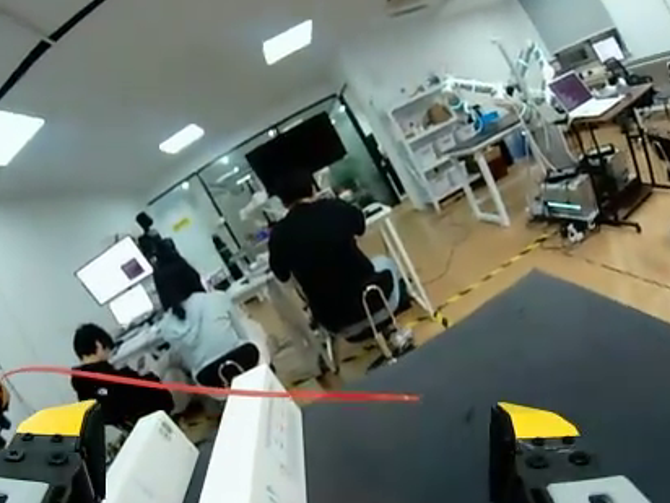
### the camera and the surface at (140, 127) less than 6.2 metres apart?
A) No
B) Yes
B

### the camera and the surface at (270, 54) less than 2 metres apart?
A) No
B) Yes
A

### the camera and the surface at (38, 90) less than 0.8 metres apart?
A) No
B) Yes
A

### the camera and the surface at (202, 96) less than 1.5 metres apart?
A) No
B) Yes
A

### the camera and the surface at (150, 108) less than 5 metres apart?
A) Yes
B) No
A

### the camera and the surface at (191, 438) less than 3 metres apart?
A) No
B) Yes
B

### What's the camera depth reading for the surface at (33, 254)?
A) 2.38 metres
B) 0.54 metres
C) 1.14 metres
D) 0.26 metres
A

